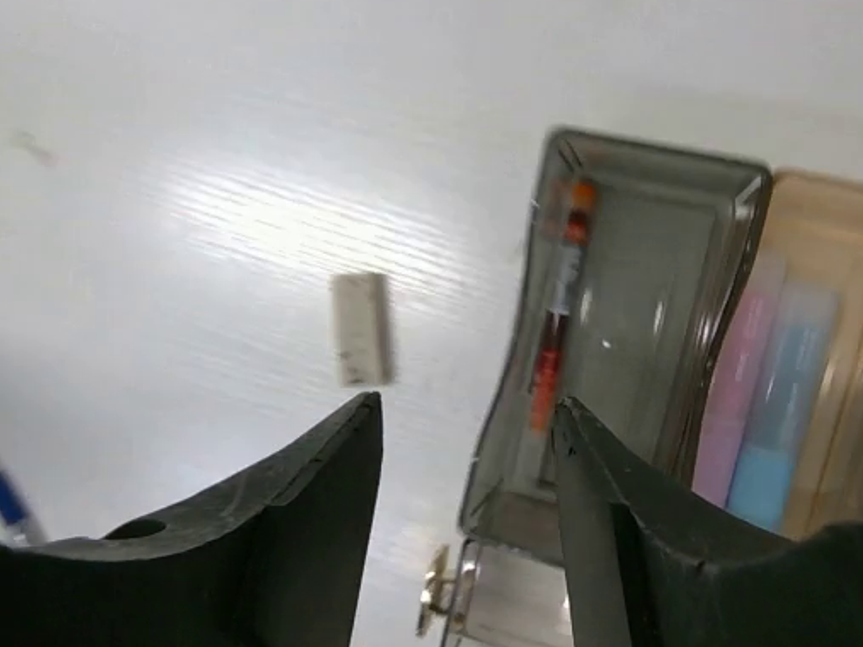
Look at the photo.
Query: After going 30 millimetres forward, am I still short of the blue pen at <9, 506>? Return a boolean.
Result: true
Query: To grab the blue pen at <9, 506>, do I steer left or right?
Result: With respect to the fingers, the blue pen at <9, 506> is located on the left.
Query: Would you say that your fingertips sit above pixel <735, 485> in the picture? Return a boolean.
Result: True.
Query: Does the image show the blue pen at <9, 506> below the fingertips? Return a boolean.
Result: True.
